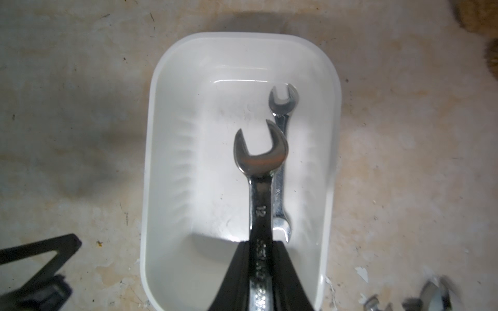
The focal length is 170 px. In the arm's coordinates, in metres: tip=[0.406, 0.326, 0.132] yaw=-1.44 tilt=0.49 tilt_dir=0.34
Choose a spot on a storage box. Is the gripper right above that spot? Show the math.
Storage box: at (210, 161)
Where the gripper would land: (262, 199)
Error right in the image ≈ -0.065 m
Error up in the image ≈ 0.043 m
Image right, in the arm's axes = (cos(yaw), sin(yaw)) = (cos(-1.44), sin(-1.44)) = (0.130, -0.991)
Image up, in the arm's axes = (-sin(yaw), cos(yaw)) = (0.991, 0.130)
Move = error right × image right + error up × image up = -0.065 × (0.130, -0.991) + 0.043 × (0.991, 0.130) = (0.034, 0.070) m
Target = tip + move = (0.406, 0.326) + (0.034, 0.070) = (0.440, 0.396) m
Length of the move = √(0.034² + 0.070²) = 0.078 m
Lined up (within 0.02 m)? 0.078 ≥ 0.02, so no
